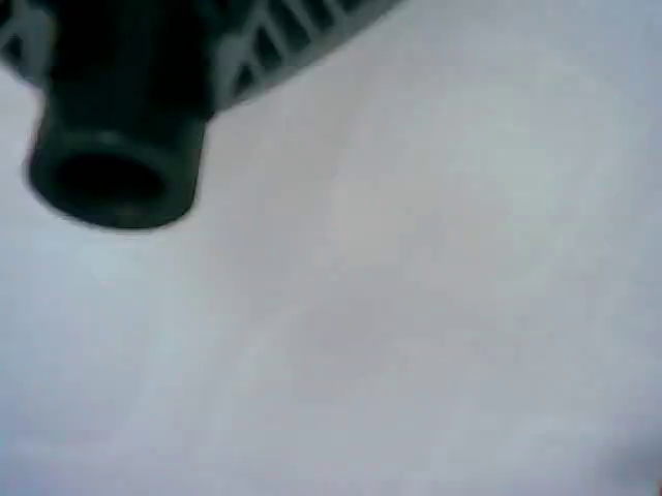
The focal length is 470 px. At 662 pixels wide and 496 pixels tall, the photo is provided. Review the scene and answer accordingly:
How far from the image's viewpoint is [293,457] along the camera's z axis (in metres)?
0.183

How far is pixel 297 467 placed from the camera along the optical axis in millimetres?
181

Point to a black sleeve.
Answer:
(113,155)

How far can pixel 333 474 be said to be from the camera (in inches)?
7.10

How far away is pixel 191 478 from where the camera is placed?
177mm
